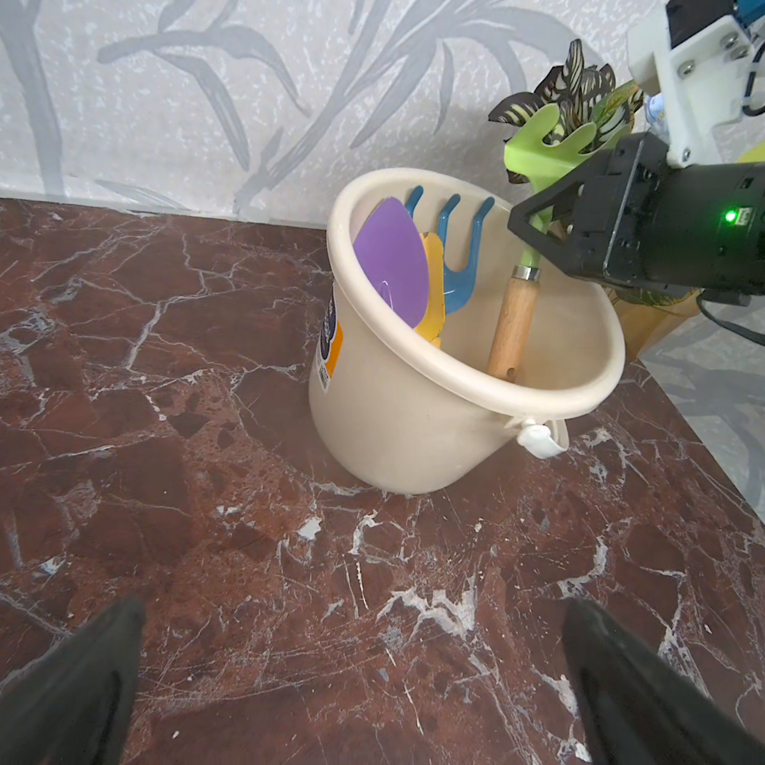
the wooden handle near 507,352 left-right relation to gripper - right
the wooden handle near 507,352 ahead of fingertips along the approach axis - 9.6 in
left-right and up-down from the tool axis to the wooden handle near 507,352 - 4.8 in right and 1.7 in down
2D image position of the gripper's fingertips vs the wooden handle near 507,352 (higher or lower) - lower
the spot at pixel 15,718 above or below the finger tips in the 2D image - below
